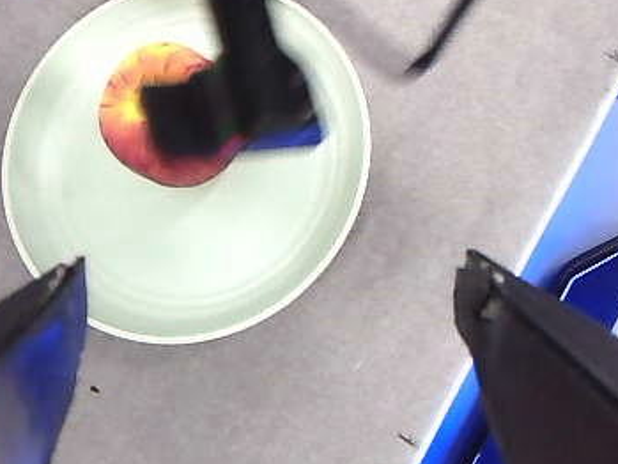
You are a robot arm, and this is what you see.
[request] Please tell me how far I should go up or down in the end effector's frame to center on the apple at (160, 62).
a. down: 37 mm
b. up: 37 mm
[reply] a.
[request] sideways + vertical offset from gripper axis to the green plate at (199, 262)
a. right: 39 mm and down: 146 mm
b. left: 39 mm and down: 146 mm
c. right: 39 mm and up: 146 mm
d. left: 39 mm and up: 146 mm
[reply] b.
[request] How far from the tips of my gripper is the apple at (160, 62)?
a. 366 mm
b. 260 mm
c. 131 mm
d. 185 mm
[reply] b.
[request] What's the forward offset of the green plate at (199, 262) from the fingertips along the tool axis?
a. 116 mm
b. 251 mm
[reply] b.
